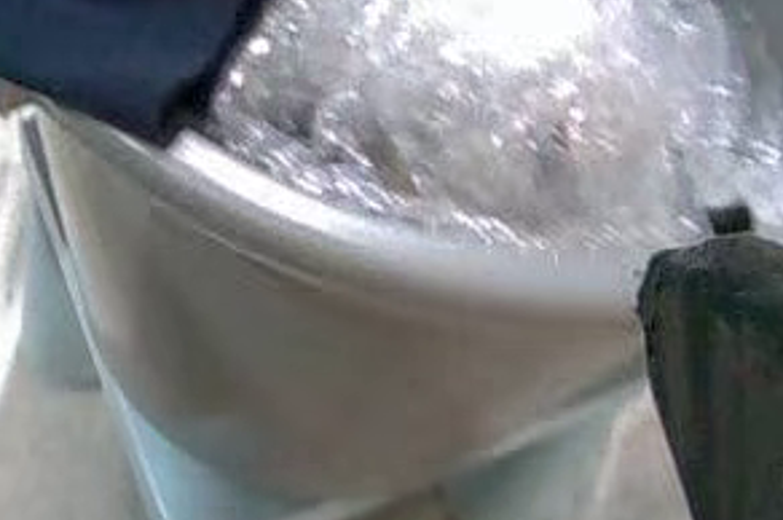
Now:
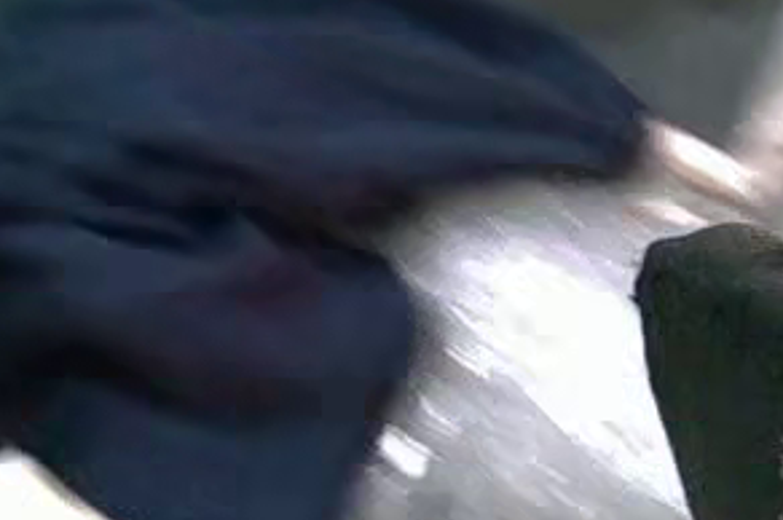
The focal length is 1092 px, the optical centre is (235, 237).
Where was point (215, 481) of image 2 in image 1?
[93, 43]
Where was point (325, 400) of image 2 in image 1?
out of view
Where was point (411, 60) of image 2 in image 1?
out of view
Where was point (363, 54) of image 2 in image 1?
out of view
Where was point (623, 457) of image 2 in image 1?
[481, 36]
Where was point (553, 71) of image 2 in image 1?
out of view
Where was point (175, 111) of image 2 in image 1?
out of view
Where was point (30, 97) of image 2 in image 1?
out of view
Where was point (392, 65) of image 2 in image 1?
out of view
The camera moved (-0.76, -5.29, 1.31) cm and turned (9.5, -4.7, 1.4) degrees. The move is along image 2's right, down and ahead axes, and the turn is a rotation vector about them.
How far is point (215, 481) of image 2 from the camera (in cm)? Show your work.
Same point in image 1: (93, 43)
Lens distortion: small
Without the rotation = (93, 43) rotated by (-9.5, 4.7, -1.4) degrees = (183, 229)
Parallax in y = 229 - 481 = -252 px
Pixels from centre = 229 - 237 = -8 px
Depth = (focal length * move down - pixels from centre * move ahead) / parallax = (1092 * (-5.29) - (-8) * 1.31) / (-252) = (-5776.68 - (-10.48)) / (-252) = -5766.2 / (-252) = 22.9 cm
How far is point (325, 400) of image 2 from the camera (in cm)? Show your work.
Same point in image 1: out of view, so can't triangulate
Estimated depth ≈ 23.8 cm
